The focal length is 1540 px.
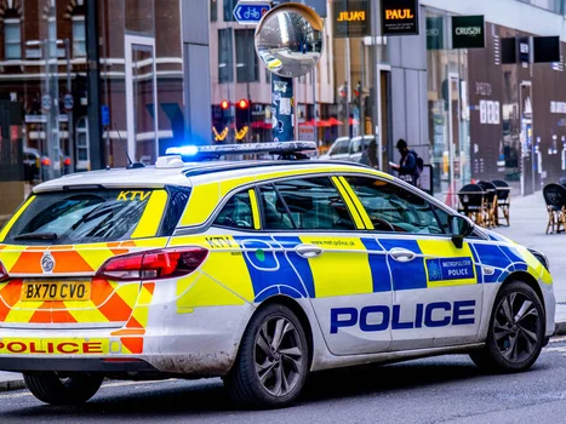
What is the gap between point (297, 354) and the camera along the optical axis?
9299 millimetres

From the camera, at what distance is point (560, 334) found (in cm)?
1391

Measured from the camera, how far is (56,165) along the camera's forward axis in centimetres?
2009

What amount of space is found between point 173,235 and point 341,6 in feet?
67.2

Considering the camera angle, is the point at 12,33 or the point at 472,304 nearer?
the point at 472,304

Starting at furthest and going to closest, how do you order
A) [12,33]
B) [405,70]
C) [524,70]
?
[524,70] → [405,70] → [12,33]

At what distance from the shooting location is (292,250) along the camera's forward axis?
369 inches

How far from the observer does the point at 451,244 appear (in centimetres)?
1057

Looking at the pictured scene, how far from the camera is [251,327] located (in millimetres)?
8998

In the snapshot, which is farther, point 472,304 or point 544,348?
point 544,348

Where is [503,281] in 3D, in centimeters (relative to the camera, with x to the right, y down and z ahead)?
(155, 49, 1088)

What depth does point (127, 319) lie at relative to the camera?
8.69 metres

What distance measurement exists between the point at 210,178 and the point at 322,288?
0.98m

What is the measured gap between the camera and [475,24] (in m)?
33.7

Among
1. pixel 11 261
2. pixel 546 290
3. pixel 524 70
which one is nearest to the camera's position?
pixel 11 261

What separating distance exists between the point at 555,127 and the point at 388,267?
41741mm

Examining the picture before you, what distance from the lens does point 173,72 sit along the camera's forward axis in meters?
22.6

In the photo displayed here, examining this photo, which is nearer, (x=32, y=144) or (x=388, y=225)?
(x=388, y=225)

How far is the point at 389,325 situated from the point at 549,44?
29.3 metres

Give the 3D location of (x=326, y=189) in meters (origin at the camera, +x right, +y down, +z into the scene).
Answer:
(0.28, -0.15, 9.97)

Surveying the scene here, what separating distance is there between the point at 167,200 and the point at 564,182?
23586 millimetres

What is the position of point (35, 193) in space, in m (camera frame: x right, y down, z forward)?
(-1.55, -0.12, 9.61)

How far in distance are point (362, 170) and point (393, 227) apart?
433 millimetres
